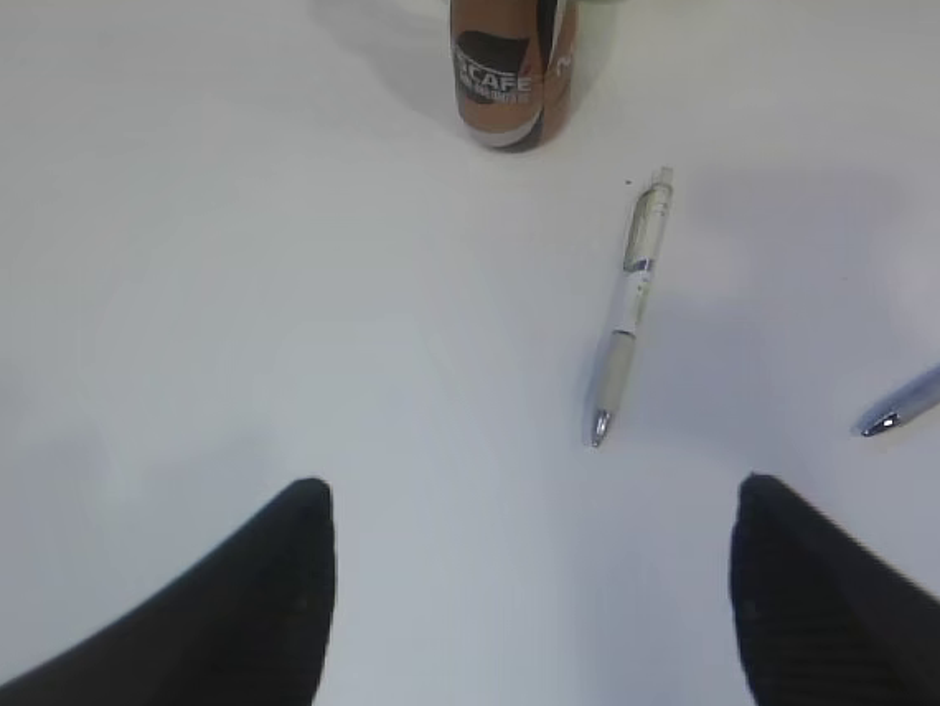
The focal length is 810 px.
The pen at (x=652, y=208) is positioned to the gripper's right.
The forward distance from the fingertips along the gripper's axis to the pen at (x=652, y=208) is 294 millimetres.
